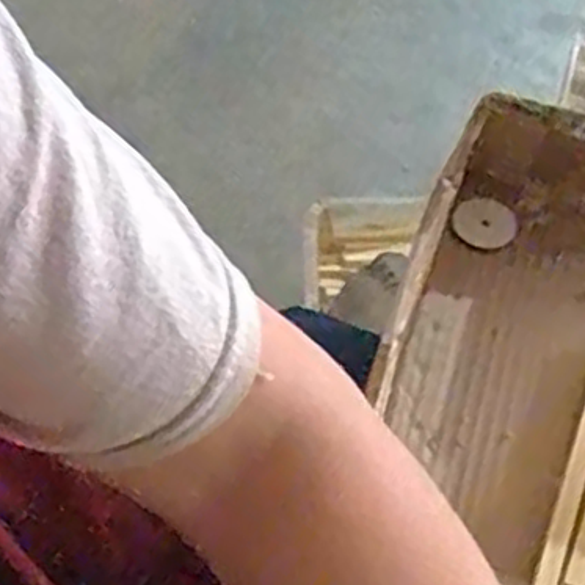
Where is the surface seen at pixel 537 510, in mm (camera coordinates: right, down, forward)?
(120, 107, 476)

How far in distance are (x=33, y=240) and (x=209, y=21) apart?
4.704 feet

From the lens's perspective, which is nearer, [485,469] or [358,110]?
[485,469]

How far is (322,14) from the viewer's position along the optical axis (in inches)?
65.41

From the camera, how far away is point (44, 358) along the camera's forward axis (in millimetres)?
285

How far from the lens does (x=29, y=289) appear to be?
27.5cm

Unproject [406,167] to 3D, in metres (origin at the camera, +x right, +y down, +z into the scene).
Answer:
(0.169, -0.184, 1.460)

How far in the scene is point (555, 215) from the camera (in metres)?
0.578

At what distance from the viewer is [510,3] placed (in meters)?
1.602

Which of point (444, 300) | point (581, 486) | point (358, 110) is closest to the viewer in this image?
point (581, 486)

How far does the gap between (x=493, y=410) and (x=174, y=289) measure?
10.25 inches

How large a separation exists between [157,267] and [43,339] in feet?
0.136

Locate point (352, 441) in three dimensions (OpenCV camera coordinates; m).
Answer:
(0.021, 0.052, 0.339)

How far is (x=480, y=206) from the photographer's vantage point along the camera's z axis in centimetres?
57.1

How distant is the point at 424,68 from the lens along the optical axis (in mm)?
1569

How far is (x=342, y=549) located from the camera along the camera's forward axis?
33.4 centimetres

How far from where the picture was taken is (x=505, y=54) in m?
1.560

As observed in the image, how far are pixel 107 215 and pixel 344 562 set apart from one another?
143 millimetres

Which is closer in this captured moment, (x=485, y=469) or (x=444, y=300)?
(x=485, y=469)

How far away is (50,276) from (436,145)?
1.249 metres

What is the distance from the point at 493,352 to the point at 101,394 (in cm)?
29.5

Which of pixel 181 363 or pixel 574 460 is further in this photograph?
pixel 574 460

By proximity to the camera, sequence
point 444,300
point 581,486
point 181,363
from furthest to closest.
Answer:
point 444,300 → point 581,486 → point 181,363
